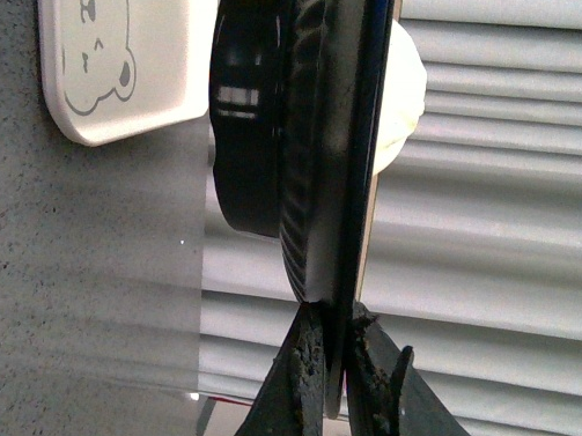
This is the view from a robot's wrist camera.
what is distance of pixel x=9, y=5 to the camera
A: 0.531 meters
B: 0.117 meters
C: 0.194 meters
D: 0.321 meters

C

How far does pixel x=552, y=265 lie from the point of view of this shot?
A: 0.823 meters
B: 0.561 meters
C: 1.776 meters
D: 1.209 meters

B

How much extra depth does pixel x=70, y=316 have over pixel x=286, y=246?
A: 0.084 meters
B: 0.043 meters
C: 0.022 meters
D: 0.166 meters

D

